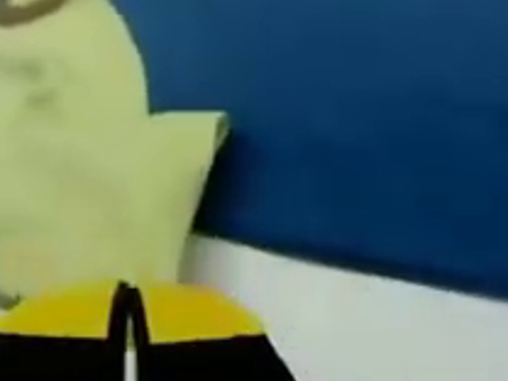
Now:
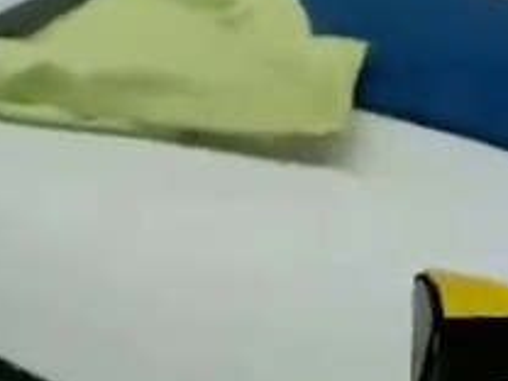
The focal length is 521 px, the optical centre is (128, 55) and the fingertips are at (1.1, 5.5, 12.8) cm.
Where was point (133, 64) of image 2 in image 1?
out of view
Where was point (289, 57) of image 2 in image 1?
[105, 153]
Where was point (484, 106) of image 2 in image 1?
[421, 195]
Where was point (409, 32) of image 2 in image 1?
[293, 72]
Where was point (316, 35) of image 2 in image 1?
[154, 110]
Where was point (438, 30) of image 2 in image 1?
[345, 58]
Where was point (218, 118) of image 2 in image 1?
[6, 269]
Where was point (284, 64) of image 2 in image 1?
[97, 168]
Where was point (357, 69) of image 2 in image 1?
[207, 165]
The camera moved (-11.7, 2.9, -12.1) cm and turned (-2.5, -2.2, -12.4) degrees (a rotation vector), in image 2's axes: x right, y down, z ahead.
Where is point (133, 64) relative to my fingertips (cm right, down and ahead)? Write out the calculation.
Match in image 1: out of view, so can't triangulate
Estimated depth ≈ 37.5 cm
Right of the camera = (x - centre x) · depth / focal length = (133 - 128) · 37.5 / 521 = 0.4 cm
Down from the camera = (y - centre y) · depth / focal length = (64 - 55) · 37.5 / 521 = 0.6 cm
From the fingertips = (right, down, depth) - fingertips = (0.4, 0.6, 37.5) - (1.1, 5.5, 12.8) = (-0.7, -4.9, 24.7) cm
Would closing now pinch that exact spot? no
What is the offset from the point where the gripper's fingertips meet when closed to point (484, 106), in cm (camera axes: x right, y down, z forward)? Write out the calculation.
Match in image 1: (421, 195)
Lens distortion: too large to triangulate
Estimated depth ≈ 24.1 cm
Right of the camera ≈ 20.0 cm
Down from the camera ≈ 2.9 cm
From the fingertips = (right, down, depth) - fingertips = (20.0, 2.9, 24.1) - (1.1, 5.5, 12.8) = (18.9, -2.6, 11.3) cm
Would closing now pinch that exact spot? no
